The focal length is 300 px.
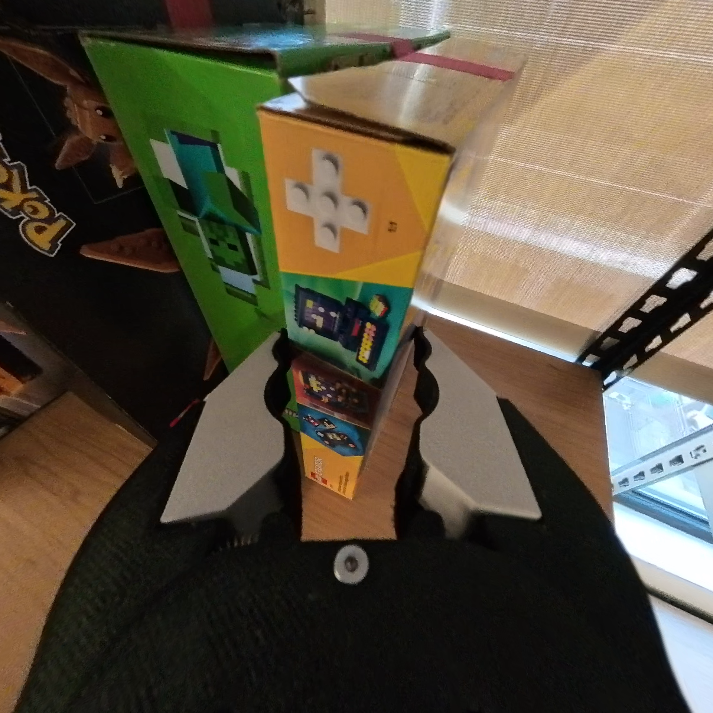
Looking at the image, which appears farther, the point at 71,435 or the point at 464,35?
the point at 71,435

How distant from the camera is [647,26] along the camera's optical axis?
0.195 meters

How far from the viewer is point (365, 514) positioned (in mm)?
250

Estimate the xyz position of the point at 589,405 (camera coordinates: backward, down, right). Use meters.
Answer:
(-0.333, 0.054, 0.260)

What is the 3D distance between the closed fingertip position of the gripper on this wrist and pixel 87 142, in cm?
13.9

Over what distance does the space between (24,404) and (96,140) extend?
271mm

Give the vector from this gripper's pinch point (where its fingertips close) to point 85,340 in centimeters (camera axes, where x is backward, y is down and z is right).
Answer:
(-0.6, 0.5, -14.3)

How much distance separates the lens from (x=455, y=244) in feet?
1.149

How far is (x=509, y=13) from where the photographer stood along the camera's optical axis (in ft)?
0.712

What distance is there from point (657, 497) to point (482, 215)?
2.662 feet

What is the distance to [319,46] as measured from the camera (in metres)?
0.098

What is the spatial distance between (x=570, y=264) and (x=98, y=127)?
380mm

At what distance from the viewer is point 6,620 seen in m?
0.194

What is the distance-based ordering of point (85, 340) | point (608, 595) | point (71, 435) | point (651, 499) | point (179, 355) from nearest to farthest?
point (608, 595)
point (85, 340)
point (179, 355)
point (71, 435)
point (651, 499)

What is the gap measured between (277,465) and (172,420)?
213 millimetres

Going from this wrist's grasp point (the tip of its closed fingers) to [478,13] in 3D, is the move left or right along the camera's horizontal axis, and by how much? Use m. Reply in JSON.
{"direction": "right", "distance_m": 0.093}

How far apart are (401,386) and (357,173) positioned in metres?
0.281

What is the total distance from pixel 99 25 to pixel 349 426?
19.1cm

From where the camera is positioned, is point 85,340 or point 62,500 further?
point 62,500

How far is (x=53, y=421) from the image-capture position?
0.915 feet

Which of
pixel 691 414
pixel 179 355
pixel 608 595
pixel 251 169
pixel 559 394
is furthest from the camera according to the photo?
pixel 691 414

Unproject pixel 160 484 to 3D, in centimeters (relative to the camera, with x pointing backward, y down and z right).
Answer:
(-6.7, 2.9, -4.4)

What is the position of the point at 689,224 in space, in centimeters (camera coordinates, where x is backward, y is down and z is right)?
(-24.9, -11.0, 27.7)

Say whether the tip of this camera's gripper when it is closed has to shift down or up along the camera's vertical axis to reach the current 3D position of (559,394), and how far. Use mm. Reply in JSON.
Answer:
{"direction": "down", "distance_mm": 56}

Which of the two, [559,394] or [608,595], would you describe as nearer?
[608,595]

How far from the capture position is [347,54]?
0.105 meters

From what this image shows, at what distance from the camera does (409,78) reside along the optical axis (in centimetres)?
9.0
